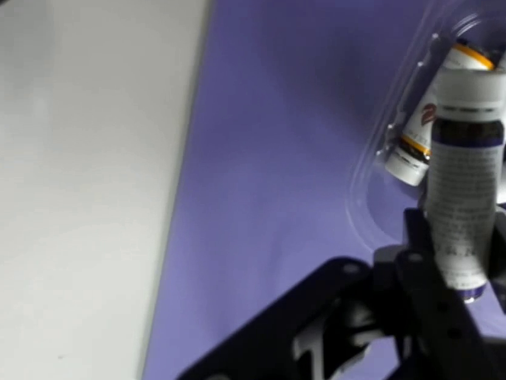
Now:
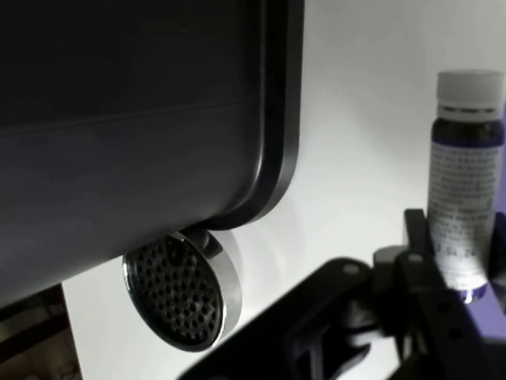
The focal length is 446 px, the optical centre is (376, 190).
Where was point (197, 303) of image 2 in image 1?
out of view
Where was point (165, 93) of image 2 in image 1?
out of view
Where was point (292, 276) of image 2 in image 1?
[46, 74]
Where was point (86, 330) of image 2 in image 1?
out of view
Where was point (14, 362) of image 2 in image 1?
out of view
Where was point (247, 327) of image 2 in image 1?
on the gripper
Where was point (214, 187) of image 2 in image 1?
out of view
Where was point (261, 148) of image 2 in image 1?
out of view
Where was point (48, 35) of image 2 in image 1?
out of view
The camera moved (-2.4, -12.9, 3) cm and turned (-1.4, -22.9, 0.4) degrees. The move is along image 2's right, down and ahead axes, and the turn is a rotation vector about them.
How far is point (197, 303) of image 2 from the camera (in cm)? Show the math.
Same point in image 1: out of view, so can't triangulate
Depth by eye ≈ 28.3 cm
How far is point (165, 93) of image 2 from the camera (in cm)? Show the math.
Same point in image 1: out of view, so can't triangulate
Depth by eye ≈ 19.3 cm
